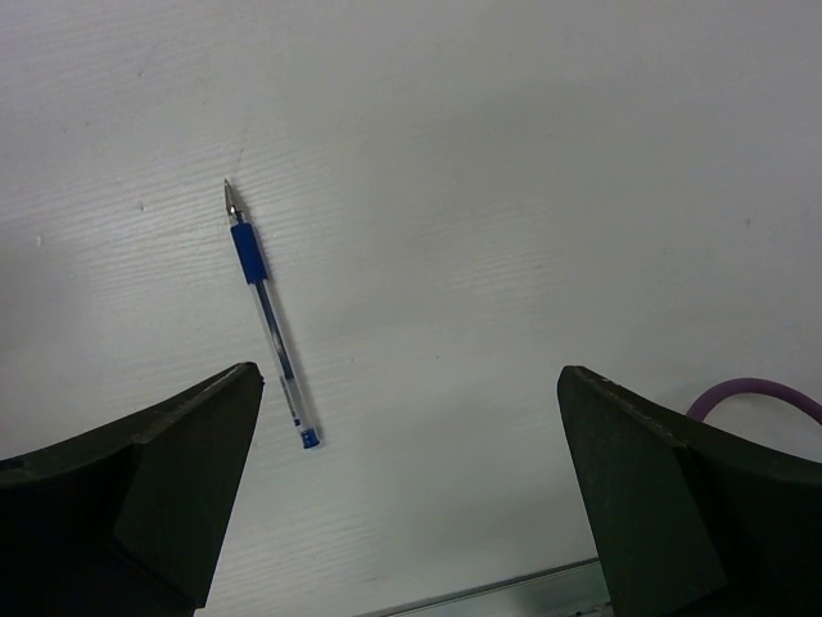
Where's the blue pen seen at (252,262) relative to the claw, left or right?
left
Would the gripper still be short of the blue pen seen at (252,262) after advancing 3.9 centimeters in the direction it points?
yes
